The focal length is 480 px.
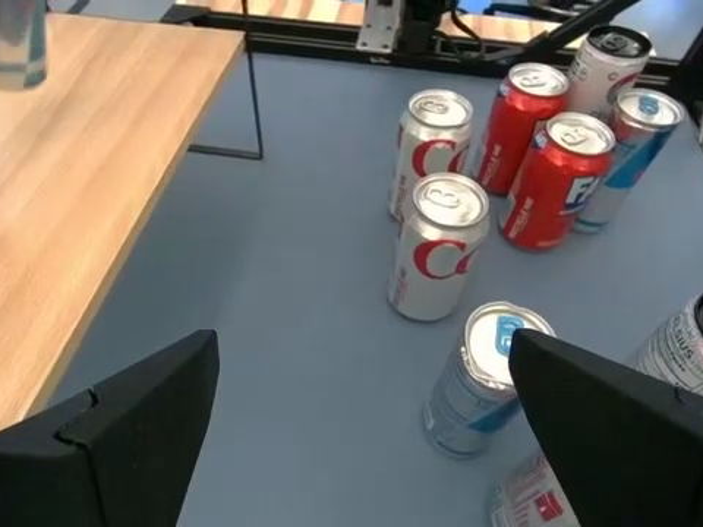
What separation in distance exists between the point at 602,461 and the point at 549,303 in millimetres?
396

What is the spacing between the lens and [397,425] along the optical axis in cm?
36.5

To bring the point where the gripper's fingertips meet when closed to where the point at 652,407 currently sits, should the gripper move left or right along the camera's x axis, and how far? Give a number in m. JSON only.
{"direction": "right", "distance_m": 0.040}

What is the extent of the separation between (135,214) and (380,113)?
1.357ft

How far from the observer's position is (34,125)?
1.060 feet

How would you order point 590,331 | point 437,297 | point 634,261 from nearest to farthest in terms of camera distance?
point 437,297 < point 590,331 < point 634,261

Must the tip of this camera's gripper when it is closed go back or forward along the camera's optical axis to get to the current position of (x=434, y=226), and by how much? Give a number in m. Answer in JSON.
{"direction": "forward", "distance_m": 0.229}

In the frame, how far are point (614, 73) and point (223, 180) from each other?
0.396m

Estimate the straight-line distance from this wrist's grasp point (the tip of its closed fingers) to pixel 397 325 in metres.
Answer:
0.316

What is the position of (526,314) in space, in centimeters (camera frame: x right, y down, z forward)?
(10.0, 2.9, 27.9)

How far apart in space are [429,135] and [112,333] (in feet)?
1.058

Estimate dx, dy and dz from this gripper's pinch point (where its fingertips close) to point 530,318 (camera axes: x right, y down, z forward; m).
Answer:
(0.099, 0.011, 0.167)

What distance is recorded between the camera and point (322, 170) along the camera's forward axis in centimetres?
54.6

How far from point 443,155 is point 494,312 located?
18.2cm

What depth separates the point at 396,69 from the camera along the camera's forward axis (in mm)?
691

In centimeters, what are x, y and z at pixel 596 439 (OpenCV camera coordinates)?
(4.1, 2.9, 8.1)

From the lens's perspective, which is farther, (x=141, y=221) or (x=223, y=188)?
(x=223, y=188)

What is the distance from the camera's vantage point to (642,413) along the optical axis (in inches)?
2.79

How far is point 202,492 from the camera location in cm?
32.2

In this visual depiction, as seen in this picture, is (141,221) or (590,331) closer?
(141,221)

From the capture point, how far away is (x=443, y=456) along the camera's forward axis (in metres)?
0.354

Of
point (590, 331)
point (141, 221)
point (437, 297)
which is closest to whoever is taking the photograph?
point (141, 221)

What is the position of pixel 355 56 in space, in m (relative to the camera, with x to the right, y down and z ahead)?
(0.004, -0.303, 0.695)

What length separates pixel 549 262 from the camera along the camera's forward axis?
48.0 cm

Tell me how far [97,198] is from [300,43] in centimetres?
51.4

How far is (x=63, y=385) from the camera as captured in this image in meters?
0.364

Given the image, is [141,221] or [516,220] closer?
[141,221]
